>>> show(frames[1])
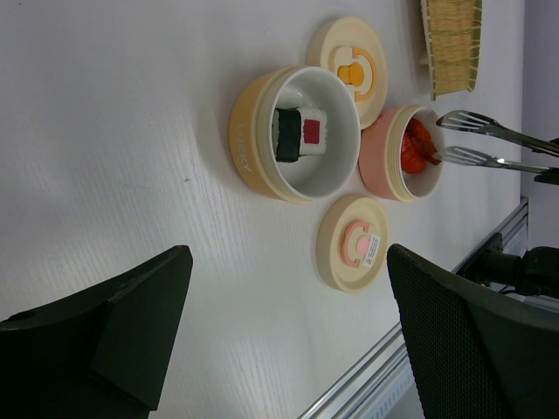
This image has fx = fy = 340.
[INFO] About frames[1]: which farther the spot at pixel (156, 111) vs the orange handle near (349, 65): the orange handle near (349, 65)
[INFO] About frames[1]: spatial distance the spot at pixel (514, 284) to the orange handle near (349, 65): 538 millimeters
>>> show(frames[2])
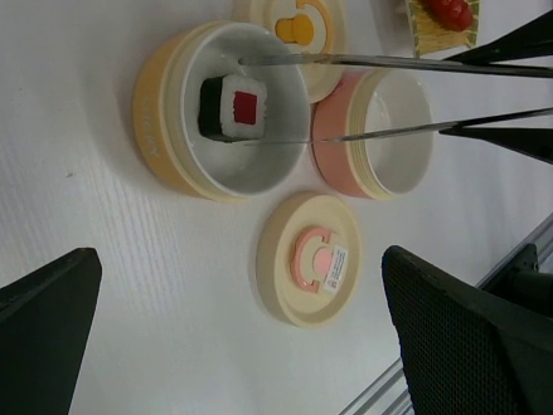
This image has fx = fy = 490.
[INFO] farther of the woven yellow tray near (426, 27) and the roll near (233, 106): the woven yellow tray
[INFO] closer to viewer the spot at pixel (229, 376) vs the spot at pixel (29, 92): the spot at pixel (29, 92)
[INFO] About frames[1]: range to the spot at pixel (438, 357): 99 millimeters
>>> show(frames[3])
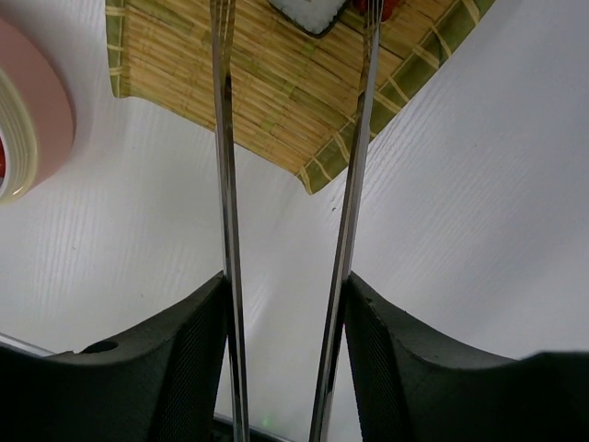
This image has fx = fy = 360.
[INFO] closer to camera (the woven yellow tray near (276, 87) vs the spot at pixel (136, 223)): the woven yellow tray near (276, 87)
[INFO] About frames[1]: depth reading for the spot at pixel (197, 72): 263 millimeters
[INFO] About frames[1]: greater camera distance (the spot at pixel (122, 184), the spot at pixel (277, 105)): the spot at pixel (277, 105)
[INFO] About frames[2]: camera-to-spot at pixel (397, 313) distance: 141 millimeters
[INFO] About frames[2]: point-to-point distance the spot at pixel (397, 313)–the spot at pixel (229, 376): 271 millimeters
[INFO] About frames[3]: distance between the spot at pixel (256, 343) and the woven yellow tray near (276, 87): 232 millimeters
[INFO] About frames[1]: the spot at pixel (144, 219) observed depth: 250 millimeters
